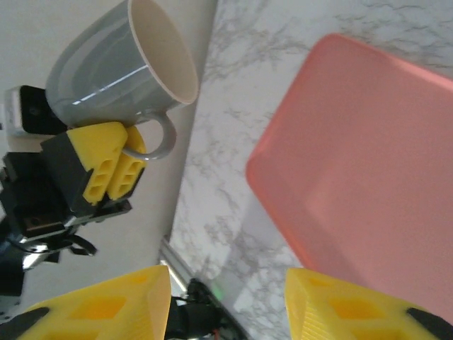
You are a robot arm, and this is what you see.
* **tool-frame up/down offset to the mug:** 6.3 centimetres up
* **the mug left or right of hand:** left
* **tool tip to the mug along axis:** 12.2 centimetres
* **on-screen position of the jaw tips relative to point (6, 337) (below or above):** above
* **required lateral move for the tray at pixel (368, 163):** right
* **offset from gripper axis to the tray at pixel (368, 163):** 16.7 centimetres right; 5.7 centimetres down
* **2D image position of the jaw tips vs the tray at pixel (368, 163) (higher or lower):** lower
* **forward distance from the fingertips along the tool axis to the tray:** 23.8 centimetres
